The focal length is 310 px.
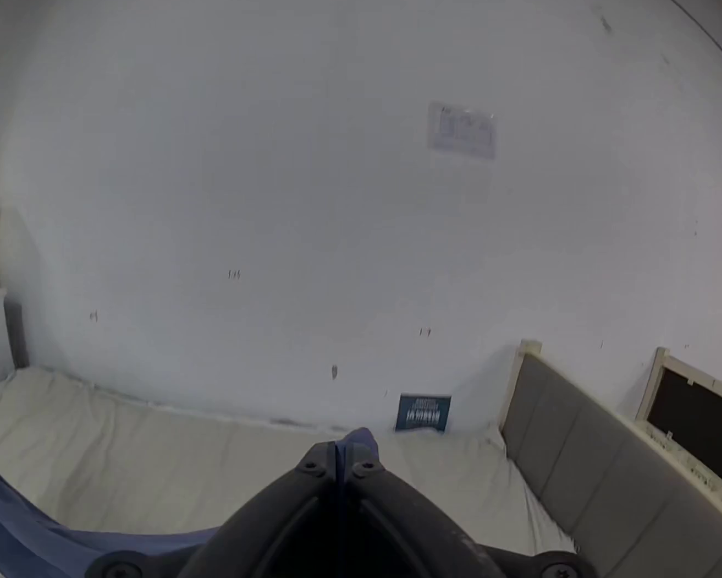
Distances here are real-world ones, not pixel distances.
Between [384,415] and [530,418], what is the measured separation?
1.581 feet

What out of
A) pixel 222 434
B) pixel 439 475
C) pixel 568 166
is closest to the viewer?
pixel 439 475

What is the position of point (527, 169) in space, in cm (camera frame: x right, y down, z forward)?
(55.3, -40.2, 90.7)

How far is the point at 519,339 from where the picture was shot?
982mm

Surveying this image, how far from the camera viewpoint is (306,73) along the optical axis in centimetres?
84.8

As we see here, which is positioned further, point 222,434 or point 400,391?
point 400,391

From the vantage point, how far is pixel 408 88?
2.836 ft

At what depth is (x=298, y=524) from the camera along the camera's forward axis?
6.2 centimetres

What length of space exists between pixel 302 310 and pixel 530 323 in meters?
0.768

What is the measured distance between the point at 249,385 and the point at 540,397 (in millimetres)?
908

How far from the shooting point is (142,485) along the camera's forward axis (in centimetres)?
51.8

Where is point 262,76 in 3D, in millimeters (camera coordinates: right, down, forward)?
(-313, -701, 843)

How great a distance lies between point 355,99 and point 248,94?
1.136 feet

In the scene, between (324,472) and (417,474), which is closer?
(324,472)

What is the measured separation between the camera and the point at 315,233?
0.924m

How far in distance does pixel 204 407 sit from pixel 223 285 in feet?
1.506

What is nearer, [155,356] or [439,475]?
[439,475]

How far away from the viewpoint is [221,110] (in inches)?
33.72

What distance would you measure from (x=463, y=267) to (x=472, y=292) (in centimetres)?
8.4

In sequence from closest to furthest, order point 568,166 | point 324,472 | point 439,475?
1. point 324,472
2. point 439,475
3. point 568,166

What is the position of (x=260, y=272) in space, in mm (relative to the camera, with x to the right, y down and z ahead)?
(-309, -54, 934)

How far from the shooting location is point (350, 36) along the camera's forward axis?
0.829 metres

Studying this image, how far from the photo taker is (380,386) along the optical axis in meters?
0.990
